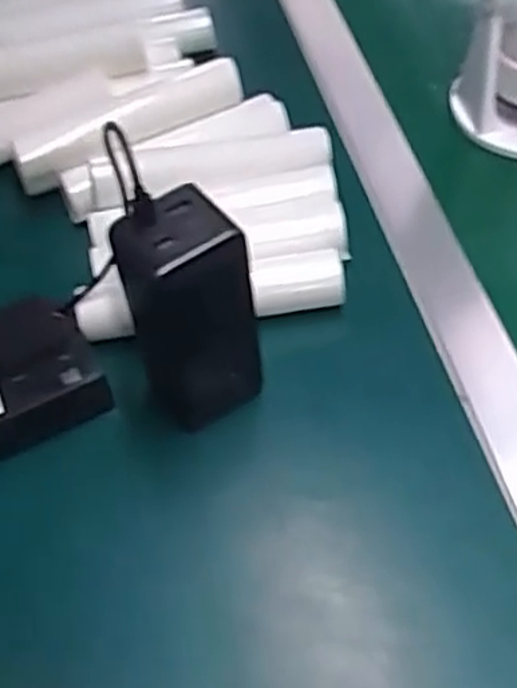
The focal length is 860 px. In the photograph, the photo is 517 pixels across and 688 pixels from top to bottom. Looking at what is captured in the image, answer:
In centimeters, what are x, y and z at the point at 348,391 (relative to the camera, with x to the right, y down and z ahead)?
(5.4, 2.8, 51.2)

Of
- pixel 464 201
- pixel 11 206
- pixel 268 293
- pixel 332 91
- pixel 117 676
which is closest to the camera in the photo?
pixel 117 676

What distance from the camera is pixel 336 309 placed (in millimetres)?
539

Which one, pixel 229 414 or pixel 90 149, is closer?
pixel 229 414

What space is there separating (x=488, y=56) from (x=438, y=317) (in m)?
0.250

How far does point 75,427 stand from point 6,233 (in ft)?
0.681

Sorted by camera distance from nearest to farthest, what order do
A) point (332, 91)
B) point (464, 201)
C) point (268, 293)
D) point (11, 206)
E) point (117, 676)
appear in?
point (117, 676) → point (268, 293) → point (11, 206) → point (464, 201) → point (332, 91)

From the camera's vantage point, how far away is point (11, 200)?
63.0cm

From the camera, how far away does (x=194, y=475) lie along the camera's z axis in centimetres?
48.9

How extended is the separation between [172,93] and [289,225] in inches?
5.79

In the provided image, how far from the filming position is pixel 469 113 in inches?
25.75

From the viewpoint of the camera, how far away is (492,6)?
0.572 metres

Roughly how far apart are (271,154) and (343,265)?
102mm

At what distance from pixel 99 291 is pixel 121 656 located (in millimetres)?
218

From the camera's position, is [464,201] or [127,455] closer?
[127,455]

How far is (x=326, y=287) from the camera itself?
0.529m

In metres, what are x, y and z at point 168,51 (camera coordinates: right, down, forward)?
(-0.071, -0.229, 0.689)

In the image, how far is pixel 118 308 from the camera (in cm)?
52.0

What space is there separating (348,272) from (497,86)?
0.180 m

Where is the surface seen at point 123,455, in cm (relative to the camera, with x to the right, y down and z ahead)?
(-7.8, 6.5, 49.2)

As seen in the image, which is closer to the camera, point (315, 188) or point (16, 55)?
point (315, 188)

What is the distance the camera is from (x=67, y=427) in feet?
1.646

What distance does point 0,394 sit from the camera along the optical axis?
18.50 inches
